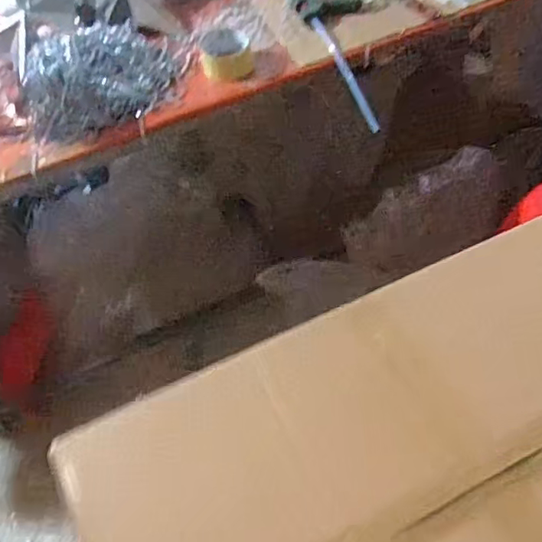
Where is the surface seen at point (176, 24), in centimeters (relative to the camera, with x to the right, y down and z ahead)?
(-17.6, -45.9, 103.7)

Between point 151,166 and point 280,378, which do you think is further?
point 151,166

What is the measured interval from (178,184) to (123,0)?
2.049 ft

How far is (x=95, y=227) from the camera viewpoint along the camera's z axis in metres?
1.522

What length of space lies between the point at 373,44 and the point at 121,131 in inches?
17.92

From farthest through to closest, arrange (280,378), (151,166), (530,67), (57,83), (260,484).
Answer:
(151,166) > (530,67) > (57,83) > (280,378) > (260,484)

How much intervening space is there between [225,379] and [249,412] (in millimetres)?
52

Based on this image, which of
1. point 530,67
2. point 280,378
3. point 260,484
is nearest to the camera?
point 260,484

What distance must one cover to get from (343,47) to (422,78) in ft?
1.930

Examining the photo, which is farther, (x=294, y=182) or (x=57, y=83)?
(x=294, y=182)

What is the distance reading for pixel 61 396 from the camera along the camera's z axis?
1.476 meters

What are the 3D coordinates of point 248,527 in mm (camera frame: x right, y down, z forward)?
(-25, 279, 608)

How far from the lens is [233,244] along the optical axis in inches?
62.68

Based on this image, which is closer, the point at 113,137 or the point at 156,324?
the point at 113,137

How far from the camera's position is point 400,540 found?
593mm

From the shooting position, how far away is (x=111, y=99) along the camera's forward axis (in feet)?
2.887

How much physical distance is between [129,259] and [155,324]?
7.65 inches

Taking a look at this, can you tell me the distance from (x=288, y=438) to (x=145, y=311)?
0.968 m

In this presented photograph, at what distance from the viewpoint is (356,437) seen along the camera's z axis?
649 mm

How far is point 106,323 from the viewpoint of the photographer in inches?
59.47

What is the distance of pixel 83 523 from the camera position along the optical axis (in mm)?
618

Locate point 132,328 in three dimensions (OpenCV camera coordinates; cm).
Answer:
(-37.4, 15.4, 151.0)

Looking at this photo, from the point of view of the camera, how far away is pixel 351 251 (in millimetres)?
1523
